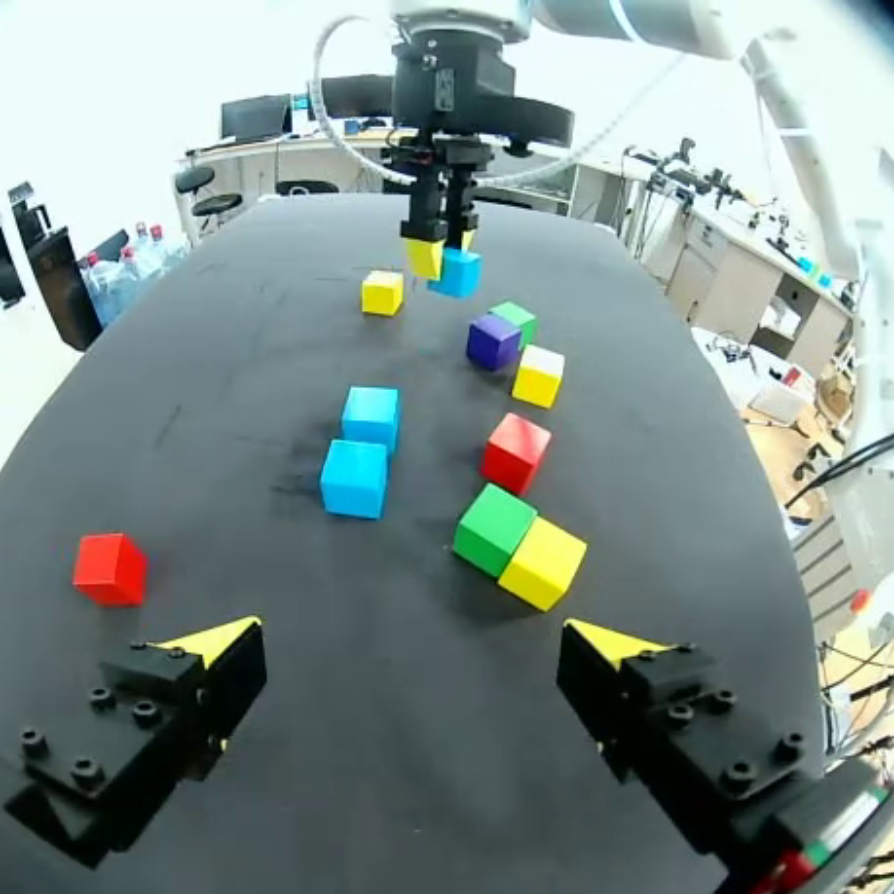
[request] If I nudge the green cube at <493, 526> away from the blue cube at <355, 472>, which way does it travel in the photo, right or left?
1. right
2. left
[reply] 1
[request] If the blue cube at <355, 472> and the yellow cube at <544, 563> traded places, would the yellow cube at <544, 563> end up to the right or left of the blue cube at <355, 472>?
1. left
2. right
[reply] 1
